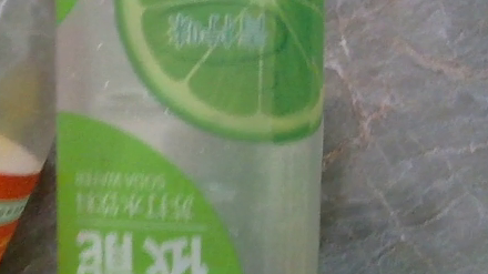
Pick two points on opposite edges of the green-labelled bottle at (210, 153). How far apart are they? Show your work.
Real span ≈ 5.5 cm
Edge pixels: (56, 150), (321, 156)
Span in the image = √((321 - 56)² + (156 - 150)²) = 265 px
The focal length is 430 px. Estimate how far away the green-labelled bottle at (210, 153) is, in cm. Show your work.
Depth = focal length · real span / span in the image = 430 · 5.5 / 265 = 8.9 cm
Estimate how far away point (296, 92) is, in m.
0.084
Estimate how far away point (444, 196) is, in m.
0.130
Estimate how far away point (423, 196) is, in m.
0.130
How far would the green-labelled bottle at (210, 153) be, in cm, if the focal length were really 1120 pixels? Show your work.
Depth = focal length · real span / span in the image = 1120 · 5.5 / 265 = 23.2 cm
